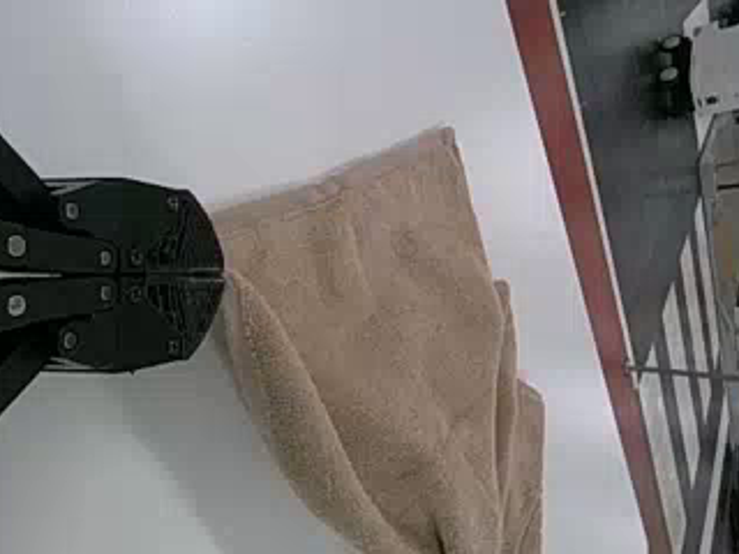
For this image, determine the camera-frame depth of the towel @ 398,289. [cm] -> around 35.4 cm
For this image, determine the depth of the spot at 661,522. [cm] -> around 400.7 cm
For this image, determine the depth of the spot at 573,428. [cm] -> around 62.2 cm
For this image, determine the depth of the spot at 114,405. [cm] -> around 23.2 cm
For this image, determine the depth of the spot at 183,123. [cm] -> around 25.7 cm
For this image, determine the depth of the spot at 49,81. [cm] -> around 21.5 cm
